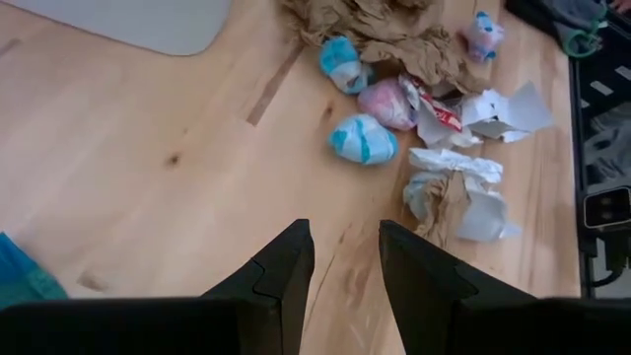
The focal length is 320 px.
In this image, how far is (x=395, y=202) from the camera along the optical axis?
0.286 metres

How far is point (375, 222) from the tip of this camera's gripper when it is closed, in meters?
0.167

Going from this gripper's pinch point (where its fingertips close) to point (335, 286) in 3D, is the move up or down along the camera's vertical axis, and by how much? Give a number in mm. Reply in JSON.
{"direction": "down", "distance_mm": 60}

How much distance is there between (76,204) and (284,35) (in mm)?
230

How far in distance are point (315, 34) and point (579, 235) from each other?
36.1cm

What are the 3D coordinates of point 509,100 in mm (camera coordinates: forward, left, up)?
(388, -235, 100)

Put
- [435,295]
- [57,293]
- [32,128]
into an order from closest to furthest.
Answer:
[435,295]
[57,293]
[32,128]

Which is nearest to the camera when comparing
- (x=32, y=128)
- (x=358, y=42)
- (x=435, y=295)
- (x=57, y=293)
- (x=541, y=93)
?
(x=435, y=295)

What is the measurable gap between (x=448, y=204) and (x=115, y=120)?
0.257 m

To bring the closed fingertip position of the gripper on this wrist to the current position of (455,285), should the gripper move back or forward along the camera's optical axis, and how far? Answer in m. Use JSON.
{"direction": "back", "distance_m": 0.047}

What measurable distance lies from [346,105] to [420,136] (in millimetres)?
77

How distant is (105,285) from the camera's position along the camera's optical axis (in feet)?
0.629

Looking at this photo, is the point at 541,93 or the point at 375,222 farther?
the point at 541,93

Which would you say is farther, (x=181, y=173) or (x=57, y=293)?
(x=181, y=173)

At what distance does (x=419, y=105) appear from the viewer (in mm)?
299

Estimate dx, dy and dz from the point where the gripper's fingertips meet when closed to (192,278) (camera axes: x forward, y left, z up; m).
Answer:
(0.100, 0.092, -0.045)

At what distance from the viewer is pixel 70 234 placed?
19.6 centimetres

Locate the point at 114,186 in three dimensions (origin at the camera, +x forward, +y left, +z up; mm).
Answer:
(214, 137, -4)

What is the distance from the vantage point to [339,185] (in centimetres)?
27.3

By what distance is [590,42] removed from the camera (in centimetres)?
50.2

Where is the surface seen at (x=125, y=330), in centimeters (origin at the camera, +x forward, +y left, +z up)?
(3.5, 2.1, -1.6)

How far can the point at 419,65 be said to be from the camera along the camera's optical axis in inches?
11.15

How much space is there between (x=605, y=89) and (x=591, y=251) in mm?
470

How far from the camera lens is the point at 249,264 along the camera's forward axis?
7.2 cm

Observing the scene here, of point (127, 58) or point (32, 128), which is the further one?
point (127, 58)

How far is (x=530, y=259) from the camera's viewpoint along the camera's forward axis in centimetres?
31.6

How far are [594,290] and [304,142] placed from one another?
0.338 metres
